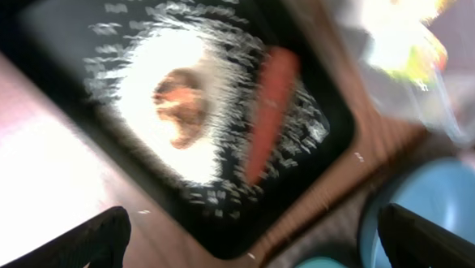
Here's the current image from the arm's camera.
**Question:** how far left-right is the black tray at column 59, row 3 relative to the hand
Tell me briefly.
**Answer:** Measured left/right from the fingertips, the black tray at column 59, row 3 sits 14.7 centimeters left.

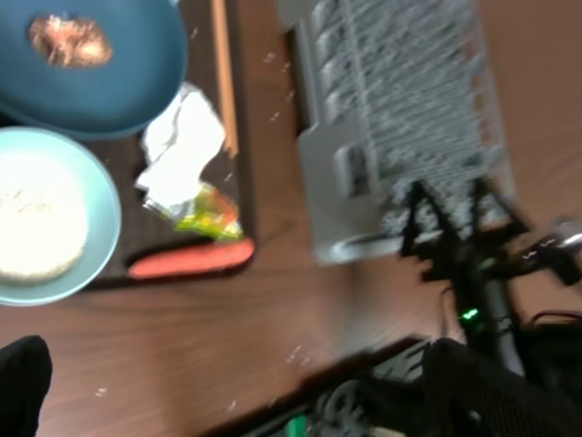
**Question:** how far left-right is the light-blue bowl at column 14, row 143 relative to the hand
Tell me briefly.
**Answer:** Measured left/right from the fingertips, the light-blue bowl at column 14, row 143 sits 15.9 centimeters left.

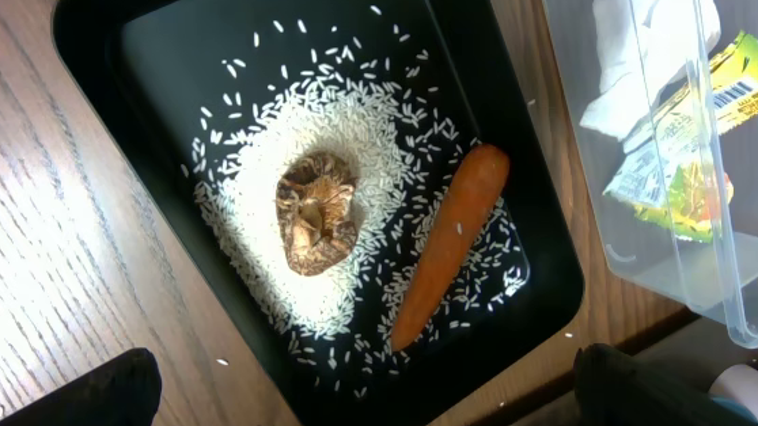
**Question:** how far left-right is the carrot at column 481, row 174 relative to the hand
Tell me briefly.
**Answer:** Measured left/right from the fingertips, the carrot at column 481, row 174 sits 6.5 centimeters right.

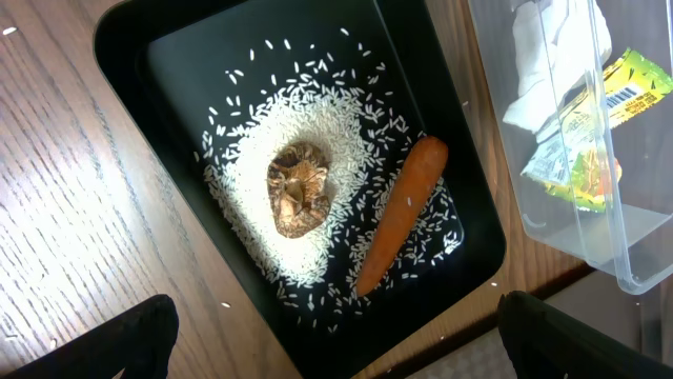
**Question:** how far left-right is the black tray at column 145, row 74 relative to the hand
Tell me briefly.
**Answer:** Measured left/right from the fingertips, the black tray at column 145, row 74 sits 11.8 centimeters left.

